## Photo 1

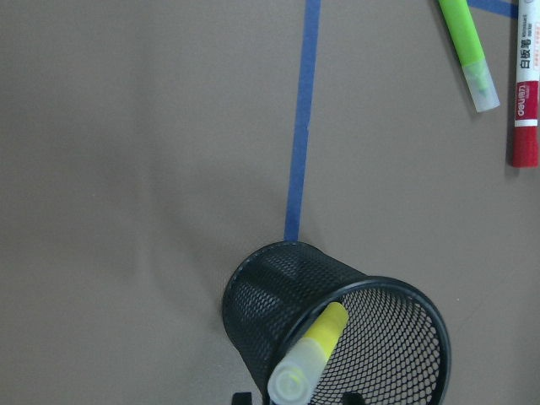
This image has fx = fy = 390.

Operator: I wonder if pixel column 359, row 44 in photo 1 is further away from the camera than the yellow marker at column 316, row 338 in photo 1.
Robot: yes
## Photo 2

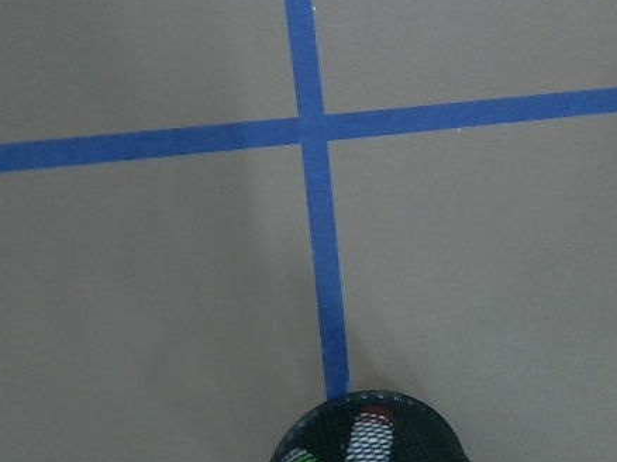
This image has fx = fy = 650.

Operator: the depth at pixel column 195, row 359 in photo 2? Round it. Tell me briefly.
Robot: 0.25 m or so.
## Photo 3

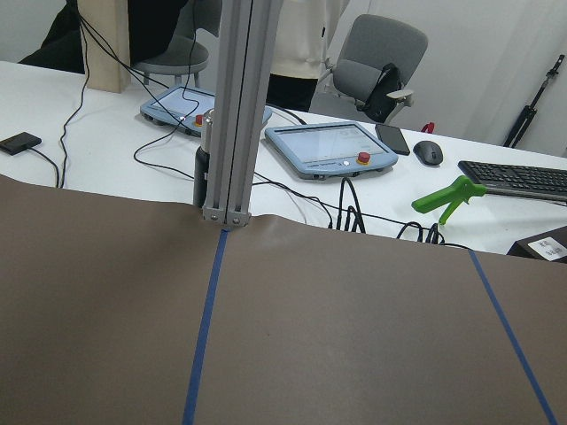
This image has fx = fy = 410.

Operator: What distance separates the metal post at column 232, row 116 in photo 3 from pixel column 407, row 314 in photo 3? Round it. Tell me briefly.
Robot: Estimated: 0.34 m.
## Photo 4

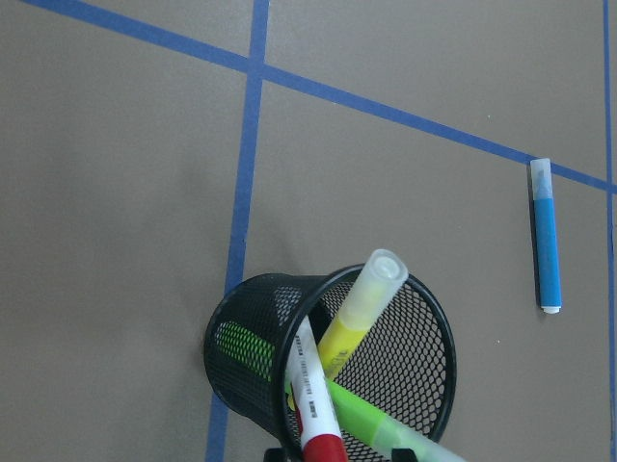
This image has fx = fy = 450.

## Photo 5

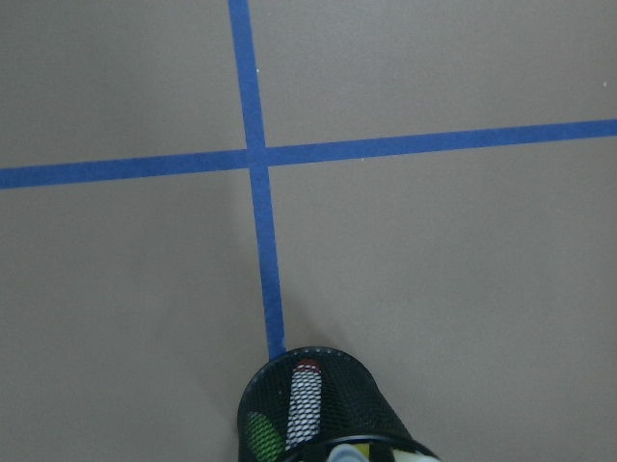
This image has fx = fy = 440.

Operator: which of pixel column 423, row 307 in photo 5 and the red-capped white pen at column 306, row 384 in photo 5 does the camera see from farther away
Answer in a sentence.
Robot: That's pixel column 423, row 307 in photo 5.
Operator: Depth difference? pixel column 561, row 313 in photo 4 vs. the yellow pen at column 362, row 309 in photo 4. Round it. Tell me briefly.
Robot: Estimated 0.23 m.
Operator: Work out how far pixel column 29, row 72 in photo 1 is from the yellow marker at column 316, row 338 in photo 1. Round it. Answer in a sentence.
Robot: They're about 0.19 m apart.
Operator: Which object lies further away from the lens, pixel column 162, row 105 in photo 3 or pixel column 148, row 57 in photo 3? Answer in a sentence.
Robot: The farther one is pixel column 148, row 57 in photo 3.
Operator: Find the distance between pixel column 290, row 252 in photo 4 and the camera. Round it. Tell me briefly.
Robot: Close to 0.27 m.
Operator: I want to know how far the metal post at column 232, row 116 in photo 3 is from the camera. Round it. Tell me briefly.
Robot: Estimated at 0.52 m.
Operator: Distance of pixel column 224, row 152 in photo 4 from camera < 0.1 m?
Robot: no
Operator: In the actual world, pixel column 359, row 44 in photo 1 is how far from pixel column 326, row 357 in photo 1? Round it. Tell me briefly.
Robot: About 0.19 m.
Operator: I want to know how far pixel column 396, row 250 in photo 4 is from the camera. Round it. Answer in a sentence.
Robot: It's about 0.31 m away.
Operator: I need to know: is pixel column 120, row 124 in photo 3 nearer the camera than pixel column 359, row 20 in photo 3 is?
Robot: yes
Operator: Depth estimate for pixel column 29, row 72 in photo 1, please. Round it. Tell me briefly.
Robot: Somewhere near 0.20 m.
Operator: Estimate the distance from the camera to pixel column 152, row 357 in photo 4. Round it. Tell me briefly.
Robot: 0.23 m, roughly.
